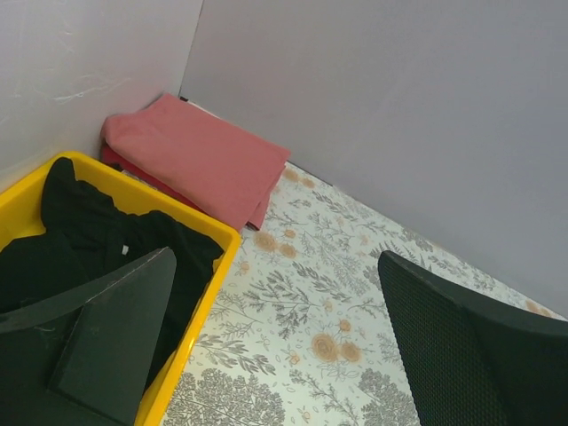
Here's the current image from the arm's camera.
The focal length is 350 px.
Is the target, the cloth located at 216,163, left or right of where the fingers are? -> I'd say left.
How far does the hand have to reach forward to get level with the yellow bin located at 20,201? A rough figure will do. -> Around 167 mm to go.
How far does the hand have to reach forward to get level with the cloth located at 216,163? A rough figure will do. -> Estimated 344 mm.
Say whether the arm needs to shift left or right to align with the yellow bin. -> I'd say left.
